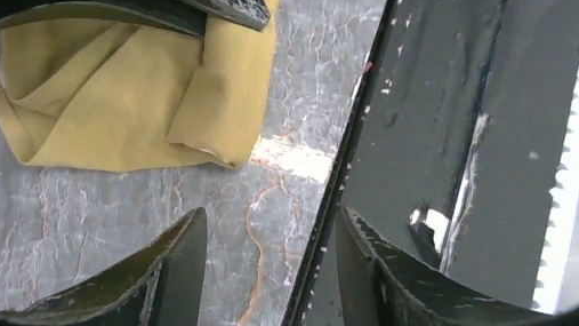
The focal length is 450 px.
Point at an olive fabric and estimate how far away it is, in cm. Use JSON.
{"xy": [101, 95], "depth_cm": 20.9}
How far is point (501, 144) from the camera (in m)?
0.241
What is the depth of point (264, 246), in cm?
22.1
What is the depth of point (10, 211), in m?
0.207
